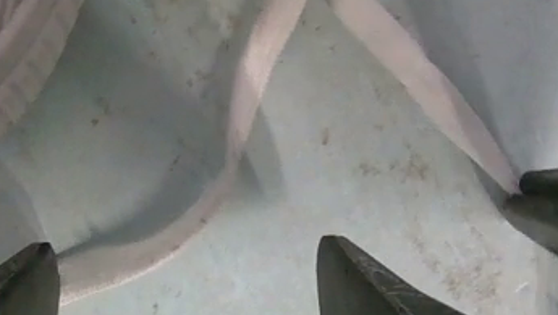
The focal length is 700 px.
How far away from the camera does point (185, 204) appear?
0.157 metres

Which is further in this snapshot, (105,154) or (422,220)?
(422,220)

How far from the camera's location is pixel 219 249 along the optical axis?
162 mm

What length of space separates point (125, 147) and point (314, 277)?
57mm

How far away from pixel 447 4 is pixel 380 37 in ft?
0.060

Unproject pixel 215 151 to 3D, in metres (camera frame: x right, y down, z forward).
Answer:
(-0.015, -0.001, 0.157)

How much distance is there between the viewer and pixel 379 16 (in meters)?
0.164

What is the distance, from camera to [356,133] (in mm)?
168

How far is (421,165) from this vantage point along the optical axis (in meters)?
0.175

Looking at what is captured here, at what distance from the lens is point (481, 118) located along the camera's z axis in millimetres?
179

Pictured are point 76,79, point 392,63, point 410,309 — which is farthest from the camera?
point 392,63

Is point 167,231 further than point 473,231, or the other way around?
point 473,231

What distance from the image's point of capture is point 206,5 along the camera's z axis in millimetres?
150

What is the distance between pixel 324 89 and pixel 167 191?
43mm

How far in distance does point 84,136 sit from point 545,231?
105 millimetres

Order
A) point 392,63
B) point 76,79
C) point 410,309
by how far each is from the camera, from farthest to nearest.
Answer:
point 392,63, point 76,79, point 410,309

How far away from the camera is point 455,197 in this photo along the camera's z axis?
7.11 inches

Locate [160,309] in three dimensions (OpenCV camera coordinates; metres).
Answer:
(-0.028, 0.036, 0.160)

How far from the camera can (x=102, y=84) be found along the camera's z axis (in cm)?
14.5

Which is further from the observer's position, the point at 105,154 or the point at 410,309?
the point at 105,154

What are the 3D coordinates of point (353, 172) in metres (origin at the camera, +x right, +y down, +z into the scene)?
(0.017, 0.004, 0.170)

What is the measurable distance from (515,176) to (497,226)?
0.014 m

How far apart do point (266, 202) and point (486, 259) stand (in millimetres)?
63
